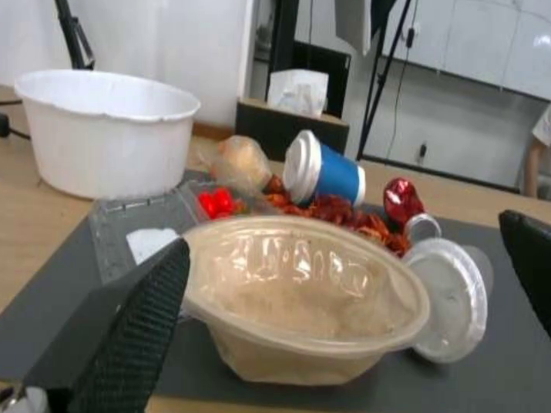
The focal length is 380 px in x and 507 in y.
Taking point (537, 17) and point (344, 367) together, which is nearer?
point (344, 367)

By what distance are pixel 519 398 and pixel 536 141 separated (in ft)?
6.255

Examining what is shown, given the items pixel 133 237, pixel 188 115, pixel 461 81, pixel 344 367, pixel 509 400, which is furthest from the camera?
pixel 461 81

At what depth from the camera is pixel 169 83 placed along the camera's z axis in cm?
75.6

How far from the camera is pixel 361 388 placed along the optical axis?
11.23 inches

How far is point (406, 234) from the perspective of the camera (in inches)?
18.81

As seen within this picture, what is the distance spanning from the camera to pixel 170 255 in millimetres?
104

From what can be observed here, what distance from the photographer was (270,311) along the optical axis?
1.023 ft

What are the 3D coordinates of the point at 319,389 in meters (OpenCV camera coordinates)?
(0.034, 0.104, 0.280)

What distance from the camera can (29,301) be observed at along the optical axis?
0.309 m

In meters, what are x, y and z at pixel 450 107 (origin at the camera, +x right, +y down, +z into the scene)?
(1.379, -0.580, 2.799)

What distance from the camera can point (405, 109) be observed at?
9.179 feet

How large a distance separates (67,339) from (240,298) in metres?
0.227

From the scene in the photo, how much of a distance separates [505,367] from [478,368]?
0.105ft

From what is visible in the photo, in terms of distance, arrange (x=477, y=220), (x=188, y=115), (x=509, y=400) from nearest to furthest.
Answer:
(x=509, y=400) → (x=188, y=115) → (x=477, y=220)

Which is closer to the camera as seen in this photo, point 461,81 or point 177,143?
point 177,143

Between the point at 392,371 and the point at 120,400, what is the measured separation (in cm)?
26.9

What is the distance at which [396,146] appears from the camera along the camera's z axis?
287.3 cm

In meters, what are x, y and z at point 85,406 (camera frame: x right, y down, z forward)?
(-0.034, 0.028, 0.071)

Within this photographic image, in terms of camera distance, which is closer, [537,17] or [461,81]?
[537,17]

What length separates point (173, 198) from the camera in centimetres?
48.7

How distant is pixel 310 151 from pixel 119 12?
1.538 feet

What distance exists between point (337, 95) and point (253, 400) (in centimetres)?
250.4
